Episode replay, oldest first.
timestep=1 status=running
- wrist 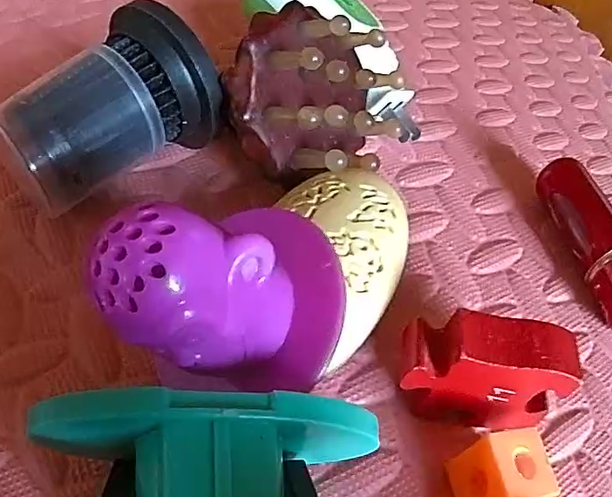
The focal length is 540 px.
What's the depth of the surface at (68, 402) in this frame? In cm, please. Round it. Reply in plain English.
9 cm from the camera.

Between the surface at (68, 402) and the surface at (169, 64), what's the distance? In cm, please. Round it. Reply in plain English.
About 10 cm apart.

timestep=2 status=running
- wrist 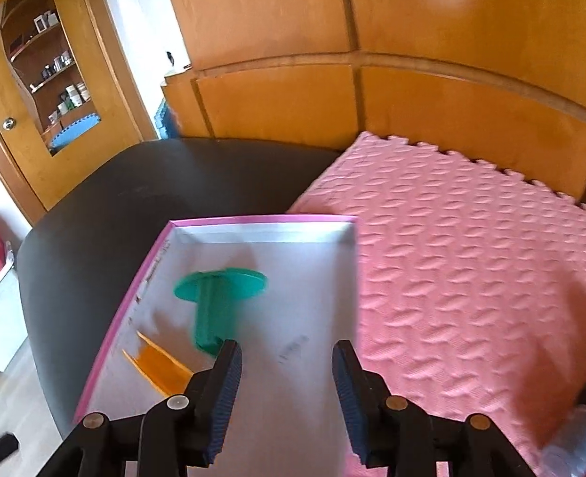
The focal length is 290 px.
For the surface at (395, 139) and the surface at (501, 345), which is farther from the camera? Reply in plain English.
It would be the surface at (395, 139).

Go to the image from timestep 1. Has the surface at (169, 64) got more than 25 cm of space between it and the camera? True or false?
False.

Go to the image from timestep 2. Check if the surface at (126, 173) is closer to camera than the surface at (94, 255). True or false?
False.

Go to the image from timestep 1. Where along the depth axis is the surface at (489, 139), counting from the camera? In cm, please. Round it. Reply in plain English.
That's 23 cm.

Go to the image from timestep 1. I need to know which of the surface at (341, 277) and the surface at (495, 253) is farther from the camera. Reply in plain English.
The surface at (495, 253) is farther.

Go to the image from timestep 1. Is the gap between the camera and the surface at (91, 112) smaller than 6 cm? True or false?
False.

